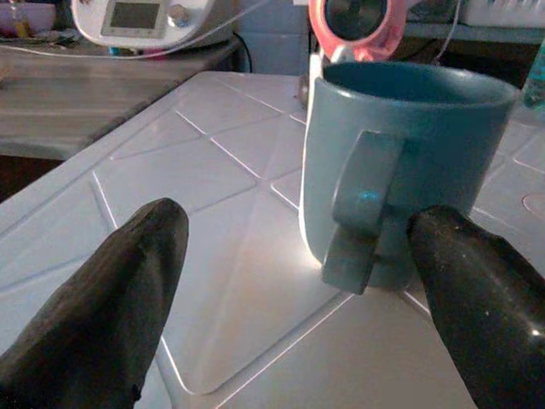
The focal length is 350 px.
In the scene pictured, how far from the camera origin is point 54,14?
0.811 metres

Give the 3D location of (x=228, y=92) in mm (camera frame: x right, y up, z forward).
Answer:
(-59, 139, 454)

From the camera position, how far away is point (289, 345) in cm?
12.9

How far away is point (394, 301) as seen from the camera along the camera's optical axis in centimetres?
14.7

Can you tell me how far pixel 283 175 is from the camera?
25.0cm

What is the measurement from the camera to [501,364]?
62 mm

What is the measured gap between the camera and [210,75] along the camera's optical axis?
54.8 cm

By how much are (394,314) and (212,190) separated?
136 millimetres

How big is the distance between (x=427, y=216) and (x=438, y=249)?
0.041 ft

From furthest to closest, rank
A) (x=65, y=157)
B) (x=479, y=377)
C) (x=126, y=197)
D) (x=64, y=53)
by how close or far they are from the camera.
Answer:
(x=64, y=53) > (x=65, y=157) > (x=126, y=197) > (x=479, y=377)

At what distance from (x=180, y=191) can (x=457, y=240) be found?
0.181 meters

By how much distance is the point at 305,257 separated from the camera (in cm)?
17.2

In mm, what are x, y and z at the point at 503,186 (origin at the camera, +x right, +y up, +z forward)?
(164, 9, 244)

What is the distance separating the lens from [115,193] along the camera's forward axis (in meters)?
0.221

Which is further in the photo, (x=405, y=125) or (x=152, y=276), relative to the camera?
(x=405, y=125)

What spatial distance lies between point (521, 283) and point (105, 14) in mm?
752

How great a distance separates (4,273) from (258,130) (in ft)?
0.747

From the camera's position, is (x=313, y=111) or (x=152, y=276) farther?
(x=313, y=111)

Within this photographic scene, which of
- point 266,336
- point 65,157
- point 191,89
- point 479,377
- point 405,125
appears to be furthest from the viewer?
point 191,89

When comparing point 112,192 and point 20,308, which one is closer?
point 20,308

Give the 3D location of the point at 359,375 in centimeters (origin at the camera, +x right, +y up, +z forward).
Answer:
(3.0, -6.1, 11.9)

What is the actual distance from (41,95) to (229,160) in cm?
31.7

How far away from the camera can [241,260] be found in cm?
17.0
